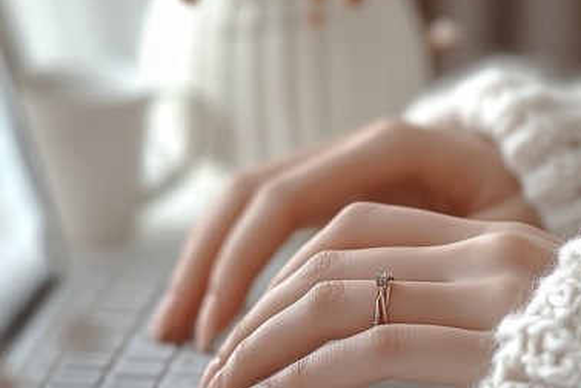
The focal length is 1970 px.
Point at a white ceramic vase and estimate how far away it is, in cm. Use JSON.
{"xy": [274, 33], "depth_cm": 107.9}
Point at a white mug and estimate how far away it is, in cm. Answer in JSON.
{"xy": [99, 145], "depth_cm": 104.5}
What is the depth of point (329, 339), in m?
0.813
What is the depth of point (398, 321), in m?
0.808
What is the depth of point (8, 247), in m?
1.030
